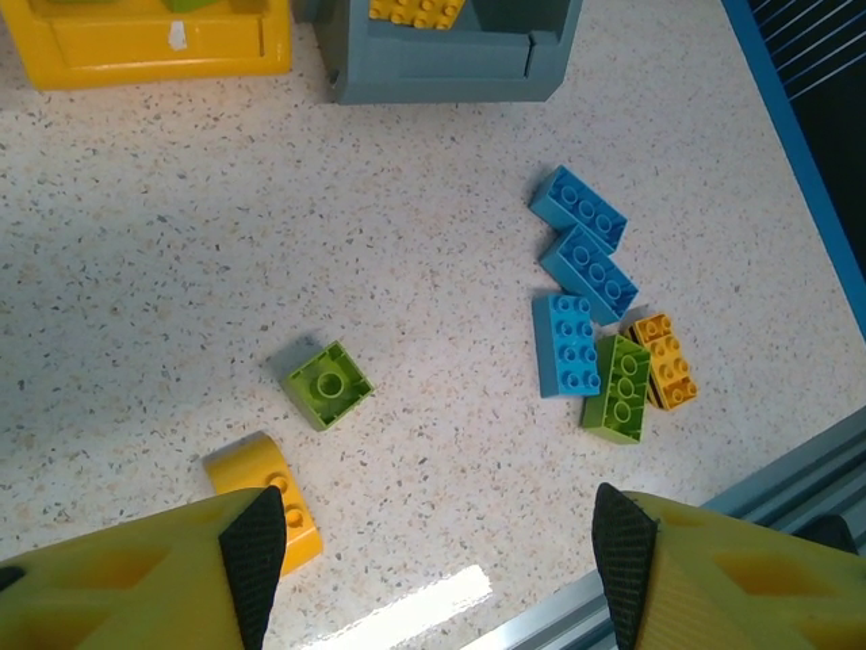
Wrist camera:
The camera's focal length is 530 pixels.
Measuring the green lego at (328, 383)'s sideways offset from the gripper along the camera's right-to-left axis, is it positive or negative?
=> positive
If the yellow lego at (272, 500) and the green lego at (328, 383) were slid sideways until both sat on one line of sight from the camera, which would be hidden behind the other, the green lego at (328, 383) or the yellow lego at (272, 500)?
=> the green lego
